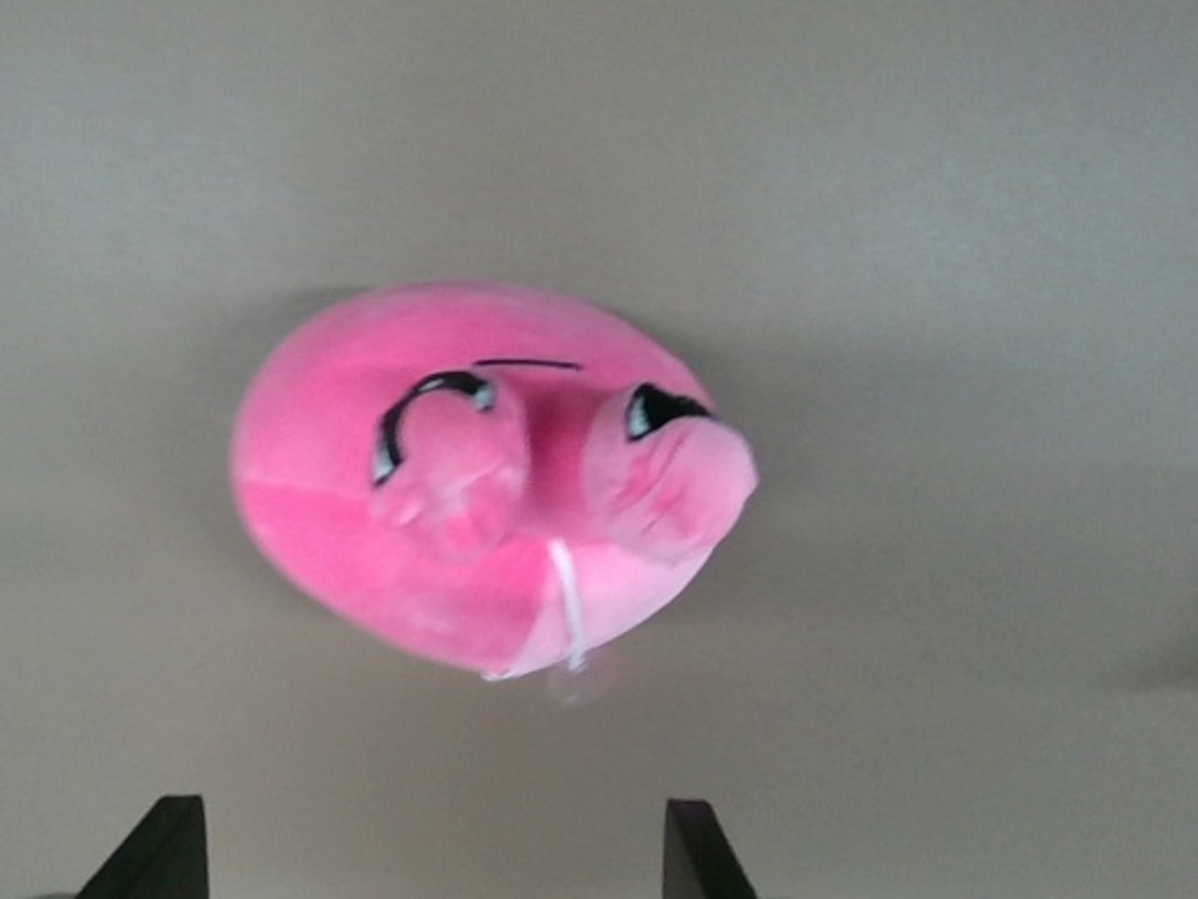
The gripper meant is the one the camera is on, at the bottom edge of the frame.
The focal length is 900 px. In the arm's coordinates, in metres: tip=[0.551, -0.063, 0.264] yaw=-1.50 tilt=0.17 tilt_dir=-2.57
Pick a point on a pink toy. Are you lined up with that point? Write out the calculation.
Pink toy: at (479, 465)
Where the gripper would land: (423, 611)
Offset right in the picture ≈ 0.016 m
Offset up in the picture ≈ 0.058 m
Picture right, in the arm's axes = (cos(yaw), sin(yaw)) = (cos(-1.50), sin(-1.50)) = (0.071, -0.997)
Picture up, in the arm's axes = (-sin(yaw), cos(yaw)) = (0.997, 0.071)
Move = offset right * picture right + offset up * picture up = 0.016 * (0.071, -0.997) + 0.058 * (0.997, 0.071) = (0.059, -0.012) m
Target = tip + move = (0.551, -0.063) + (0.059, -0.012) = (0.610, -0.075) m
Length of the move = sqrt(0.059^2 + (-0.012)^2) = 0.060 m
Lined up (within 0.02 m)? 0.060 >= 0.02, so no
